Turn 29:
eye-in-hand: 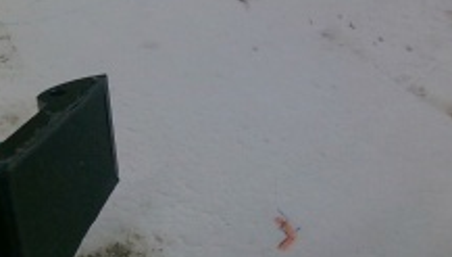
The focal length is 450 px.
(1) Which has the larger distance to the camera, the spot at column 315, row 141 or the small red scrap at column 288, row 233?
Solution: The spot at column 315, row 141.
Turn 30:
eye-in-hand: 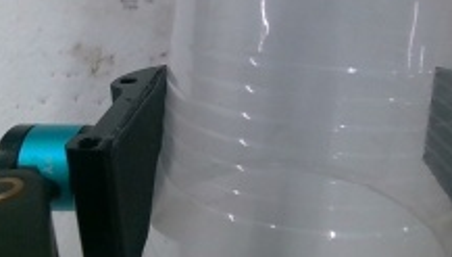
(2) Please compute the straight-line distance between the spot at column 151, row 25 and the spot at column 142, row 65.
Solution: 2.0 centimetres.
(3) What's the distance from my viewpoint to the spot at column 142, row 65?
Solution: 21.0 centimetres.
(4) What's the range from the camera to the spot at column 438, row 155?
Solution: 8.7 centimetres.
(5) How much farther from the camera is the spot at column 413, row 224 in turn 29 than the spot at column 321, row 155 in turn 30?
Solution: 5.6 centimetres.
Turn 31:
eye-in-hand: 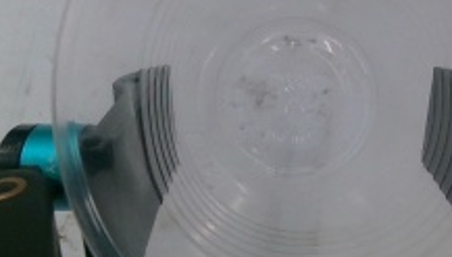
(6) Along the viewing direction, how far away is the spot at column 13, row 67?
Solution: 24.3 centimetres.
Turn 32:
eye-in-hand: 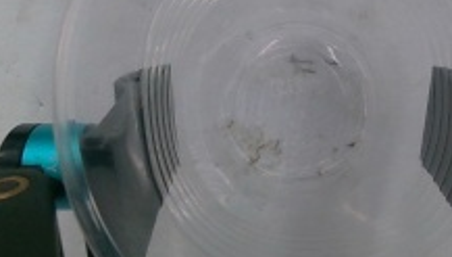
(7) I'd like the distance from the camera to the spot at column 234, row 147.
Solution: 14.2 centimetres.
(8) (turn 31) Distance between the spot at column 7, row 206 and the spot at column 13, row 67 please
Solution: 19.6 centimetres.
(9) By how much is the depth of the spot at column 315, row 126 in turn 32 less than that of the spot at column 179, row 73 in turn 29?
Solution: 4.5 centimetres.
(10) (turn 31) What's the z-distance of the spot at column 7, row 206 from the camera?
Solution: 6.9 centimetres.
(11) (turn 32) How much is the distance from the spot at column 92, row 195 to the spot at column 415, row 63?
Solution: 10.8 centimetres.
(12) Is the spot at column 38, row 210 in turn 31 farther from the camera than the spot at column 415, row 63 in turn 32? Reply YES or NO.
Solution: NO.
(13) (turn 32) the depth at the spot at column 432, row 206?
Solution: 13.5 centimetres.
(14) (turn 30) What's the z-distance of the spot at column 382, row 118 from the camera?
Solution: 8.5 centimetres.
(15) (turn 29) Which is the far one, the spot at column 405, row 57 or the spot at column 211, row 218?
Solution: The spot at column 405, row 57.
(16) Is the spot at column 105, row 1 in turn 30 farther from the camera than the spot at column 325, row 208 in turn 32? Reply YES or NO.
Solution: YES.
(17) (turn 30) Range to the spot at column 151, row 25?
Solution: 21.3 centimetres.
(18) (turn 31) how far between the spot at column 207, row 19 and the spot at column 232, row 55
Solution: 1.5 centimetres.
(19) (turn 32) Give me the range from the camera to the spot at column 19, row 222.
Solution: 6.7 centimetres.
